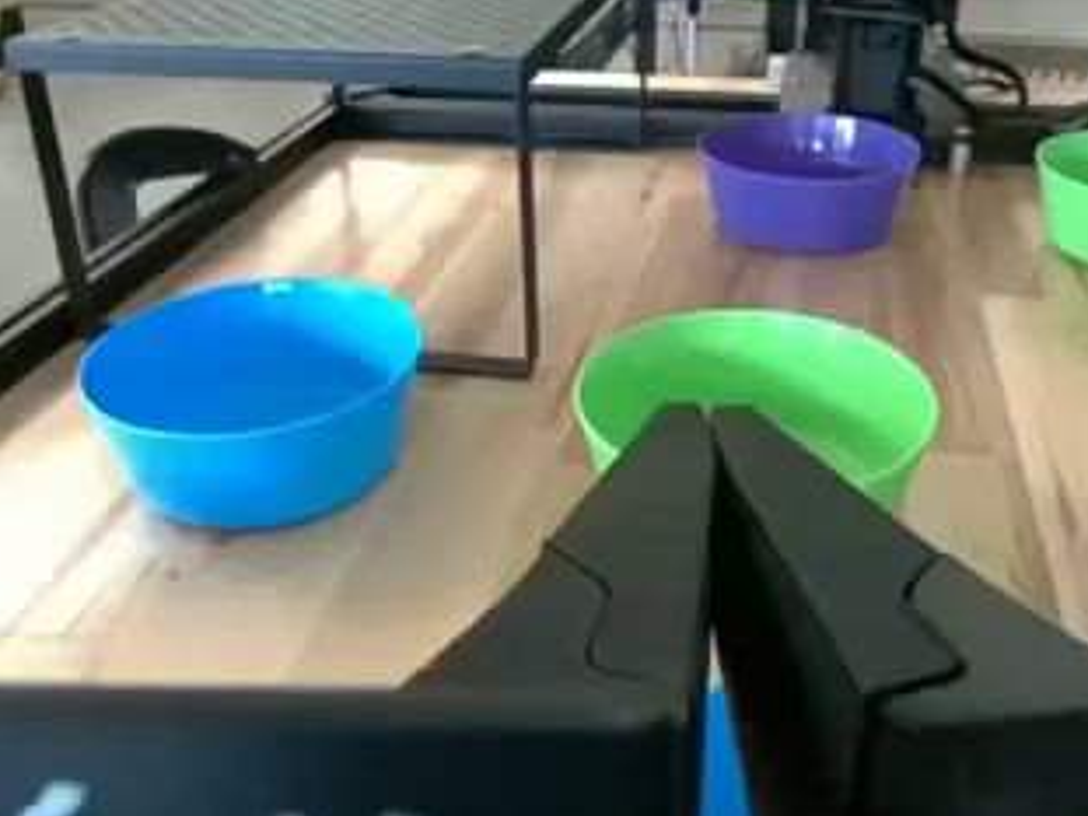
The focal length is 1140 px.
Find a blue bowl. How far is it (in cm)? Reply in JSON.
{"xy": [250, 376], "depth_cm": 45.4}
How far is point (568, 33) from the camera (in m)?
0.492
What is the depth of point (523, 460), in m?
0.422
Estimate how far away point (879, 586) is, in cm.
7.0
